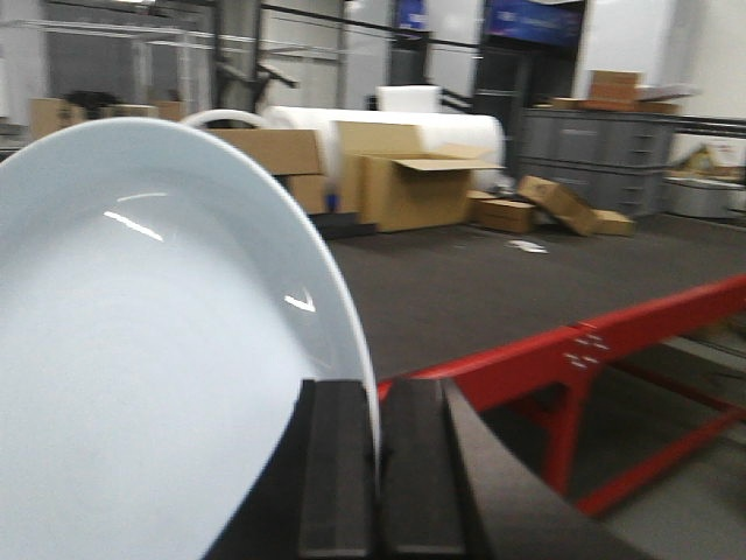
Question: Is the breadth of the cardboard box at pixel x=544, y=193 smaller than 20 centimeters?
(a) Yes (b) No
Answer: a

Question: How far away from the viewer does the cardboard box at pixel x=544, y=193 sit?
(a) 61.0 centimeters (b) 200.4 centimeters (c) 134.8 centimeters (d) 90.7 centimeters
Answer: b

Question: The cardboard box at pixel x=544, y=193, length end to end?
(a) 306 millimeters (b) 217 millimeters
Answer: a

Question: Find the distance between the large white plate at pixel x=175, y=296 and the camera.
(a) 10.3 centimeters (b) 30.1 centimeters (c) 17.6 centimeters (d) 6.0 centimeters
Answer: c

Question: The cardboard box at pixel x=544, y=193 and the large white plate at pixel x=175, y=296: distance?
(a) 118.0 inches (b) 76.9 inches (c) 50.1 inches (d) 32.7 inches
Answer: b

